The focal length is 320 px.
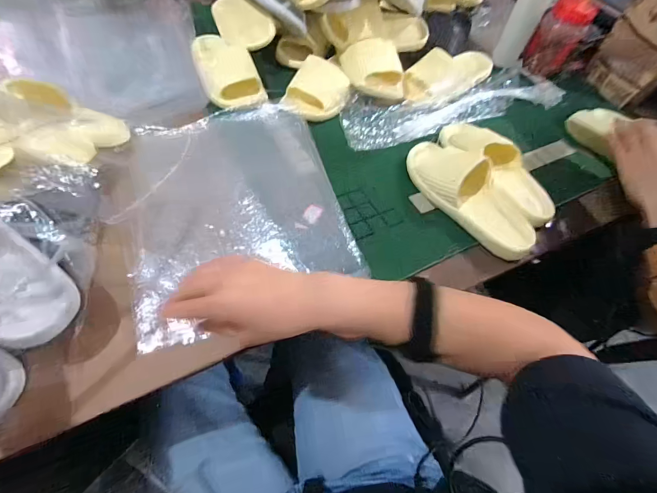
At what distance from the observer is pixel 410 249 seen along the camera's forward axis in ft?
1.609

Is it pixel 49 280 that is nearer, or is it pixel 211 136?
pixel 49 280

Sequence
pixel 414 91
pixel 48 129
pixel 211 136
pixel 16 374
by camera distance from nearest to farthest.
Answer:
pixel 16 374 < pixel 48 129 < pixel 211 136 < pixel 414 91

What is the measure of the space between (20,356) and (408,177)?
582 mm

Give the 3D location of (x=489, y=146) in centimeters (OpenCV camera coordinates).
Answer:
(27.1, -16.8, 54.5)

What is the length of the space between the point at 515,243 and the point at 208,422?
21.60 inches

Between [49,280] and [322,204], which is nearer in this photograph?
[49,280]

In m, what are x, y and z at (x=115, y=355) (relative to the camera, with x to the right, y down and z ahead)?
(-0.265, 0.135, 0.403)

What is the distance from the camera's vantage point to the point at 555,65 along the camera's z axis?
83.8 centimetres

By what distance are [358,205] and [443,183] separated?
14.1cm

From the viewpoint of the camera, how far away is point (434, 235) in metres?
0.508

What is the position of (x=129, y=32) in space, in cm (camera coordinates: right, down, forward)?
(-45.1, -48.6, 73.4)

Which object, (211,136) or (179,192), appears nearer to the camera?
(179,192)

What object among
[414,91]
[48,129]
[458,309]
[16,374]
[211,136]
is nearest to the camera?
[458,309]

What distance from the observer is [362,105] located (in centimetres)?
59.6

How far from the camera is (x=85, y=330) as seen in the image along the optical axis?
39.3 centimetres

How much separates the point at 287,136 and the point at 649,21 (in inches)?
34.16

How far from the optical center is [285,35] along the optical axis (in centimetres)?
73.3

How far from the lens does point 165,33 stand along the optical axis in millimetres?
754

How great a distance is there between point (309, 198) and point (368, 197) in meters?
0.101

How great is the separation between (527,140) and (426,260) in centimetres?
48.1

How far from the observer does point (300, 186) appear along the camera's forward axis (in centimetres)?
52.7

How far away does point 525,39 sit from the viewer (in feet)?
2.476
